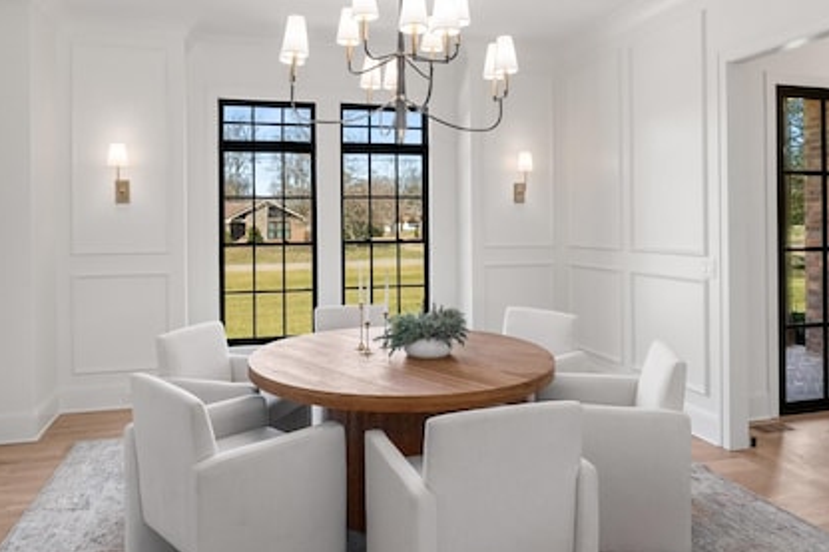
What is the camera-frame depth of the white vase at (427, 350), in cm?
282.8
